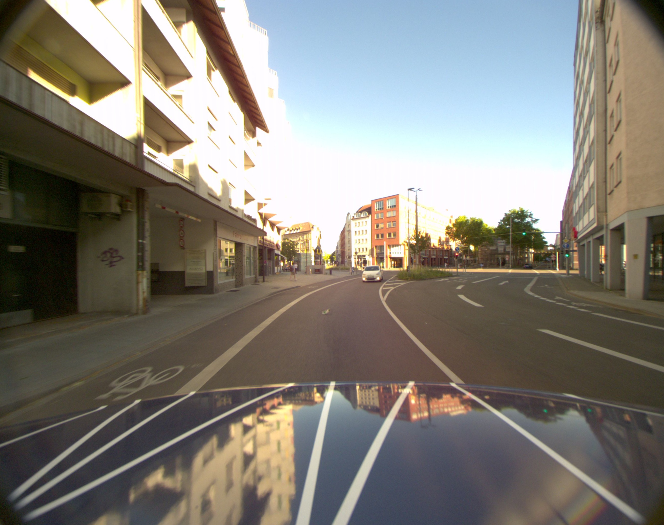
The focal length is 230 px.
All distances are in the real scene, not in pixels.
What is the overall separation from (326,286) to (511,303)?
12054 mm

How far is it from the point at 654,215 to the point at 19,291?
66.5 ft

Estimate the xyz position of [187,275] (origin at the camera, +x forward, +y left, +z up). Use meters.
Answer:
(11.26, 7.06, -0.52)

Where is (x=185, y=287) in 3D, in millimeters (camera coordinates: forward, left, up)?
(11186, 7093, -1069)

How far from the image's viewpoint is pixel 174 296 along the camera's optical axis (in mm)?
11536

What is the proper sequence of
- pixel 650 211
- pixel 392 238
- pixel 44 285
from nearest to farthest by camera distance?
pixel 44 285 → pixel 650 211 → pixel 392 238

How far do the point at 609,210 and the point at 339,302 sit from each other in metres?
15.4

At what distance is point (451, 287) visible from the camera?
16.2m

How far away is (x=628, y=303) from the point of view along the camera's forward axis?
31.1ft

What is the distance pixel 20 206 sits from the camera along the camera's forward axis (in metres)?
5.36

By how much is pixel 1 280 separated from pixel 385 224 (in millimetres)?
72823

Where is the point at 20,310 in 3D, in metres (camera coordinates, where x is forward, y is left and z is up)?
(5.36, 7.18, -1.04)

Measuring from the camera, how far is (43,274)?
19.1 feet

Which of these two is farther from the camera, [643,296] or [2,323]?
[643,296]

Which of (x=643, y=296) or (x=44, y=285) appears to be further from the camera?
(x=643, y=296)

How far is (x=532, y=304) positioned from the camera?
386 inches

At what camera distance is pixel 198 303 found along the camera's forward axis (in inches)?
386

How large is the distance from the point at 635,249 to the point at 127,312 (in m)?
18.9

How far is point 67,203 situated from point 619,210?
21.0 metres

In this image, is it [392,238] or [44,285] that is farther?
[392,238]

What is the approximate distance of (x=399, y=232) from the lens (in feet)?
228

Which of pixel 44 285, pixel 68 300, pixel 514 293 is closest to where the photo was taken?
pixel 44 285

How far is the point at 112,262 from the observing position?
6693mm
